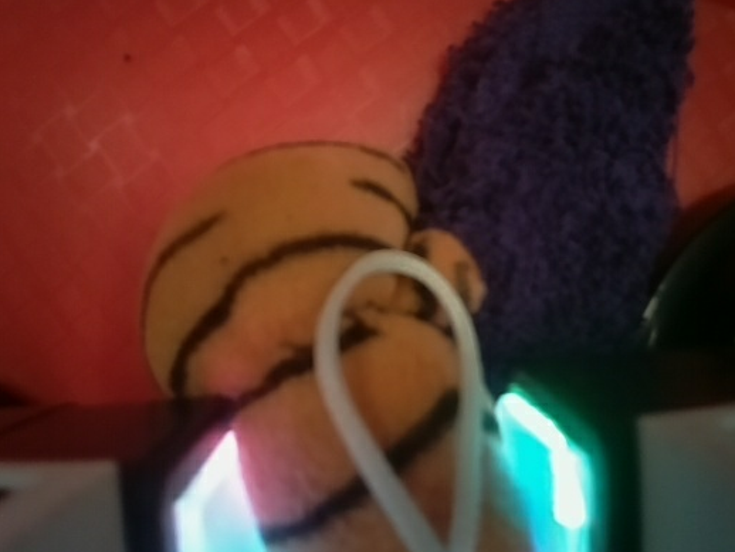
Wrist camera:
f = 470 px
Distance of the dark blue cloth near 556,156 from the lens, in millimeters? 68
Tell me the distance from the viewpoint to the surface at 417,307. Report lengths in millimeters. 63
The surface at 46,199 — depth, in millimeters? 83
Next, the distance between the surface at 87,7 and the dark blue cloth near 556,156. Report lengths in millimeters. 87
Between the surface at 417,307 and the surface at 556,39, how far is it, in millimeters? 45
